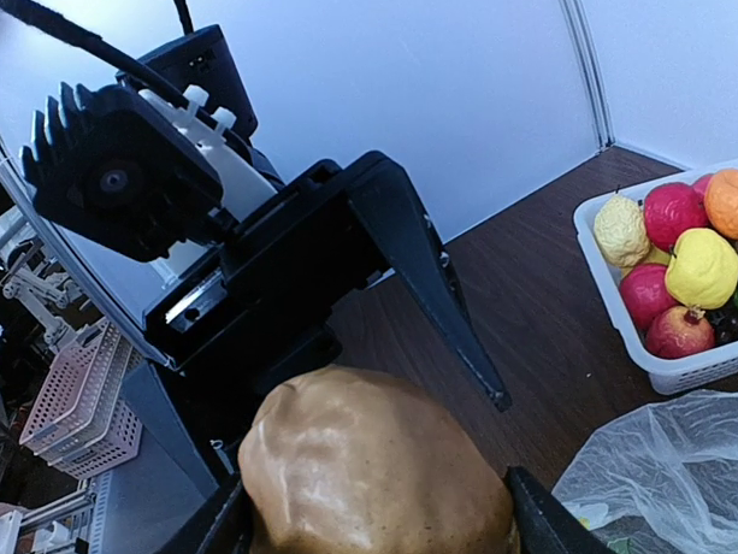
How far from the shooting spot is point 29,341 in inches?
98.16

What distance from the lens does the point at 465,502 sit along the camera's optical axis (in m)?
0.071

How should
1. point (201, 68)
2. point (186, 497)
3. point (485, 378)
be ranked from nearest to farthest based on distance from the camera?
point (485, 378), point (201, 68), point (186, 497)

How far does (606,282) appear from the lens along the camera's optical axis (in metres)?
0.345

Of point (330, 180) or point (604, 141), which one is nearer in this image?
point (330, 180)

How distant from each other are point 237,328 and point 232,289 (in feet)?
0.079

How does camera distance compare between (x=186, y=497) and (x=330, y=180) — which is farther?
(x=186, y=497)

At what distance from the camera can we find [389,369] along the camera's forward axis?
0.535m

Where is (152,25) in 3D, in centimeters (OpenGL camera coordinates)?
(-30.5, 35.1, -44.2)

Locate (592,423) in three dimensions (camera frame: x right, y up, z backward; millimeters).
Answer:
(223, -146, -348)

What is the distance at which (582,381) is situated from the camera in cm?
38.8

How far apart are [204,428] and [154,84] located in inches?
4.48

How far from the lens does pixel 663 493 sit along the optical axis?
5.33 inches

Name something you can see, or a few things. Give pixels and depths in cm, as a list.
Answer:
- fruit [373,472]: 6.9 cm

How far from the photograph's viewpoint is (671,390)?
30.6 centimetres

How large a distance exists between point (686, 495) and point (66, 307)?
57.30 inches

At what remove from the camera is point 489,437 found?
39.3 cm

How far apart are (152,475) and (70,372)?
0.394 metres
